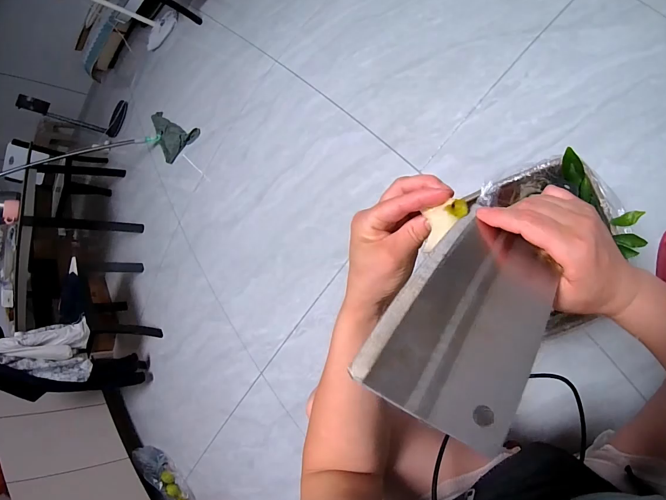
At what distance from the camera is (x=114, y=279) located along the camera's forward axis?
211.9cm

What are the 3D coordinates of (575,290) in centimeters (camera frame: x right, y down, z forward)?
(17.2, 2.7, 21.8)

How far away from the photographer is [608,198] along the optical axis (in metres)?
0.37

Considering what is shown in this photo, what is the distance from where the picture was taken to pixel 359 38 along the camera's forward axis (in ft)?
3.48

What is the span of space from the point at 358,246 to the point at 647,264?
2.216 feet

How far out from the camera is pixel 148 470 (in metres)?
1.59

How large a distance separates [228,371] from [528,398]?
1.00 metres

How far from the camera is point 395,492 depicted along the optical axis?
1.283 ft

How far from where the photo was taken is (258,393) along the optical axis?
1.14 metres

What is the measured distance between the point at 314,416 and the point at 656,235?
751 millimetres

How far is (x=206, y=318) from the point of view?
4.433 ft

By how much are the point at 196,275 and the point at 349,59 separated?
39.07 inches

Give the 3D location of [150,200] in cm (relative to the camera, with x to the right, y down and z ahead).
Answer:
(-100.9, -27.9, 180.4)

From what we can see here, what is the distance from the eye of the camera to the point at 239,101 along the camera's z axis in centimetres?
137.4

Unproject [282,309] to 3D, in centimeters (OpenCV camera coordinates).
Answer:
(-15.8, 18.2, 111.3)

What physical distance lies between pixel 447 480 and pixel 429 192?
1.201ft

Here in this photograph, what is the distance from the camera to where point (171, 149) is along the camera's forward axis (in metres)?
1.66

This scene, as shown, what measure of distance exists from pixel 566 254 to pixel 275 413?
1.08 meters
